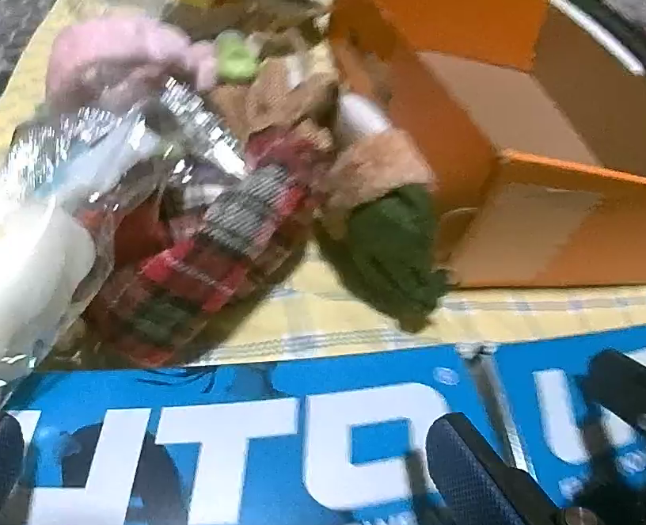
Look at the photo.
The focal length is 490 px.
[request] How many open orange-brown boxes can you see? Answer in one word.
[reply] One
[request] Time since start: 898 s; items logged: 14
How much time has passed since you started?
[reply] 898 seconds have passed since I started.
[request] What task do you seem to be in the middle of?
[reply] I seem to be sorting or packing a pile of soft, fabric items next to an open box.
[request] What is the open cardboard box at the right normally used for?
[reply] It is normally used for storing or carrying things.
[request] For this image, determine the depth of point (224, 472). Reply in plain English.
[reply] Roughly 4.9 inches.
[request] Camera distance of the spot at pixel (396, 246)? Reply in plain English.
[reply] Looks like 8.2 inches.
[request] In this picture, how far from the camera is point (443, 505)? Reply in plain English.
[reply] It's about 5.0 inches away.
